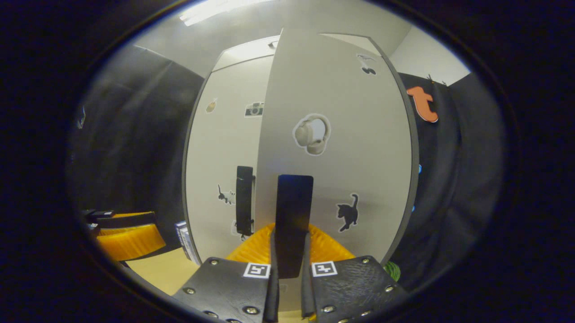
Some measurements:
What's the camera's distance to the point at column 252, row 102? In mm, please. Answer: 270 mm
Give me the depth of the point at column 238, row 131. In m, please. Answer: 0.272 m
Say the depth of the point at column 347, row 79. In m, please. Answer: 0.175 m
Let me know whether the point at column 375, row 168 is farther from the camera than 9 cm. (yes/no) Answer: yes
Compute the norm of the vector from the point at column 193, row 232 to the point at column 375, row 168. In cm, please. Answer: 46.1 cm
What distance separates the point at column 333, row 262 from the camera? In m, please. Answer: 0.067 m
